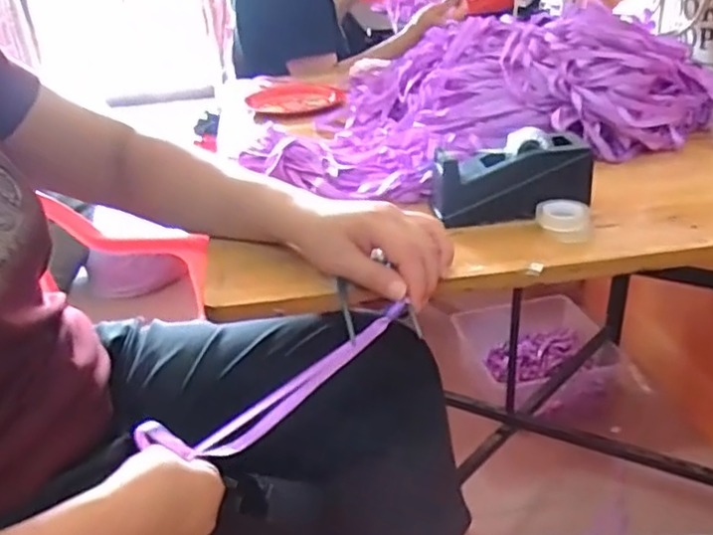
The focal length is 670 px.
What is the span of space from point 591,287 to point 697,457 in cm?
52.6

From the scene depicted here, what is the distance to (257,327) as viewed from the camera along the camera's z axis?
0.675 metres

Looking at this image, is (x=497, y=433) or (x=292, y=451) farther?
(x=497, y=433)

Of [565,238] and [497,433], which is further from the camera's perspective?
[497,433]

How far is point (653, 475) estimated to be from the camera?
4.708 ft

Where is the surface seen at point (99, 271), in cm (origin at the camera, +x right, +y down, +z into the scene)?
(-77.9, 1.4, 202.3)

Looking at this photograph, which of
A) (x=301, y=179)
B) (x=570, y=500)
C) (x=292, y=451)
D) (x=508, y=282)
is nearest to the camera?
(x=508, y=282)

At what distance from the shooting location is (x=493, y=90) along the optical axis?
79.5 cm

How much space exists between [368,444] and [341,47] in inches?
37.81

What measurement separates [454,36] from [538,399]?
0.705m

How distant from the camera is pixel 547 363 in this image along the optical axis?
1428 mm

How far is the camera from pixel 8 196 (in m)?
0.532

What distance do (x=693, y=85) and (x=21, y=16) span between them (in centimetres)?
154.6

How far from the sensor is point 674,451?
1.402m

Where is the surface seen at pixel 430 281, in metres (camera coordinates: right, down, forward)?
(0.059, 0.012, 0.533)

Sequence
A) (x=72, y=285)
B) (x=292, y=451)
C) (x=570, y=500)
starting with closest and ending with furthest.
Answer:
1. (x=292, y=451)
2. (x=570, y=500)
3. (x=72, y=285)

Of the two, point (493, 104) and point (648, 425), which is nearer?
point (493, 104)

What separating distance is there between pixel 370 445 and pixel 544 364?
0.881m

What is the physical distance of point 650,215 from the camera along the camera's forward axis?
64.0 centimetres

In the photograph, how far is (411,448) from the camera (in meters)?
0.652

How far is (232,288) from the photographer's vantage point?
1.835 feet

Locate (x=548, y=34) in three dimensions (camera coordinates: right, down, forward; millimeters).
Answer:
(234, -284, 811)

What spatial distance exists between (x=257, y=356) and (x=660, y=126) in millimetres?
536
